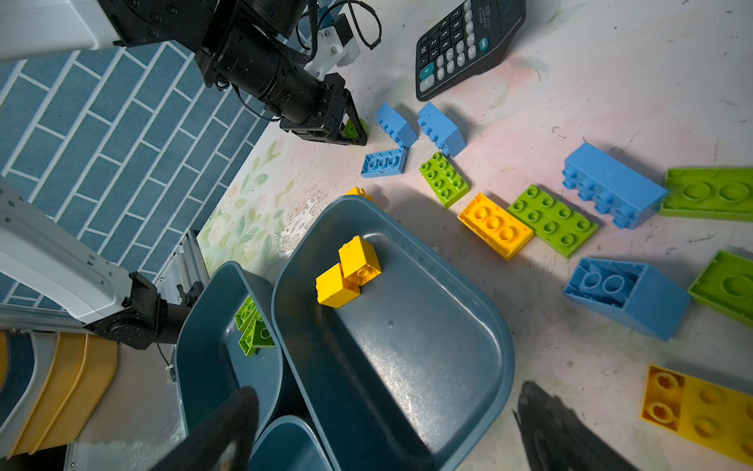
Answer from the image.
To stack the yellow plate-like lego @ (675, 398) on top of the green brick @ (558, 224), which way across the picture must the yellow plate-like lego @ (675, 398) be moved, left or right?
Left
If a cord tied at the lens exactly reached the yellow brick @ (487, 219), would it be too short for the yellow plate-like lego @ (675, 398)?
No
Imagine looking back at the camera from the far side of the scene. Would the green brick @ (558, 224) be on your left or right compared to the yellow plate-like lego @ (675, 398)?
Right
If they were matching objects, which would take up more pixels in this wrist-camera shot, the yellow brick @ (487, 219) or the yellow plate-like lego @ (675, 398)?
The yellow plate-like lego
Sweeping upward from the bottom border of the picture, would the green brick @ (558, 224) be reached after the yellow plate-like lego @ (675, 398)?
Yes
In the camera image, which side of the yellow brick @ (487, 219), right or left, is the one farther from the gripper?
Right
